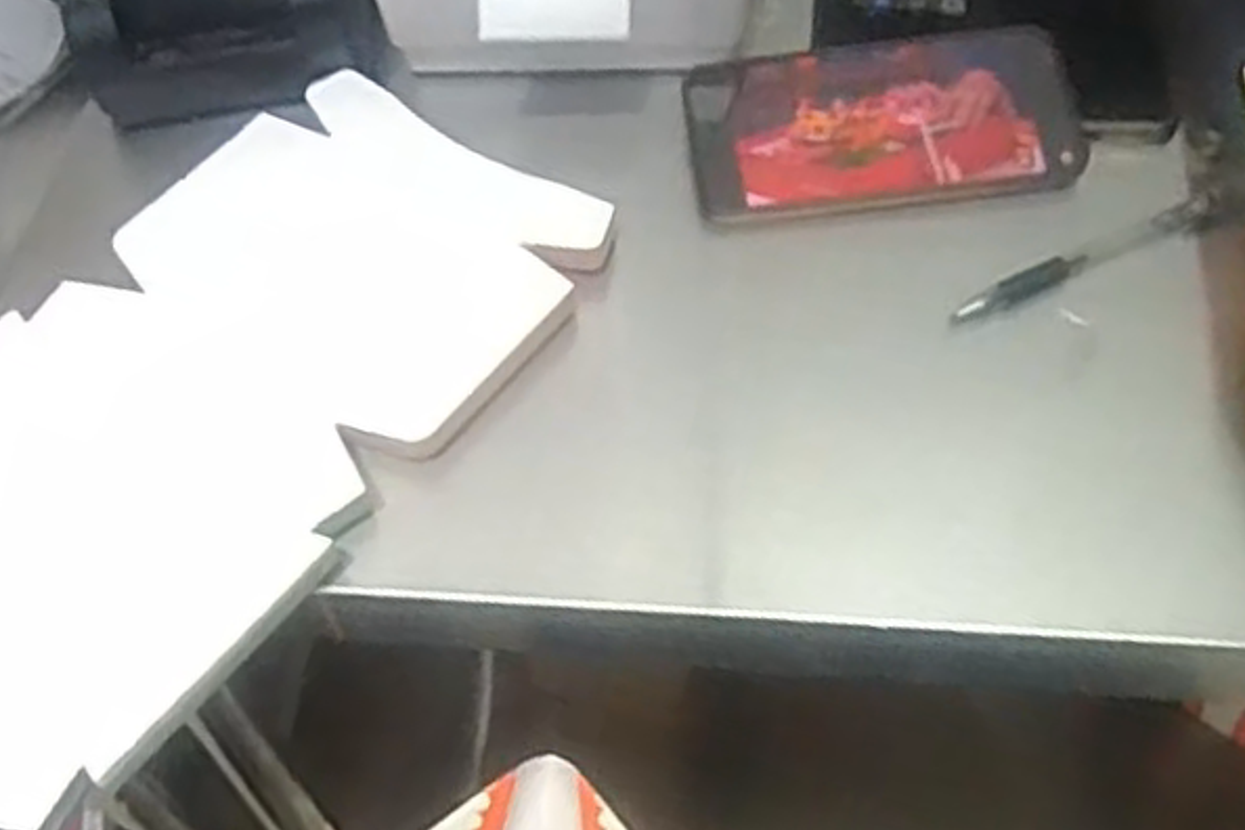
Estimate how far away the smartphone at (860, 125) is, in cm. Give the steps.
Edge pixels: (687, 154), (1075, 106)
True size across the line of sight ≈ 16.7 cm
Size in pixels = √((1075 − 687)² + (154 − 106)²) = 391 px
Focal length ≈ 1310 px
Depth = focal length × true size ÷ size in pixels = 1310 × 16.7 ÷ 391 = 56.0 cm
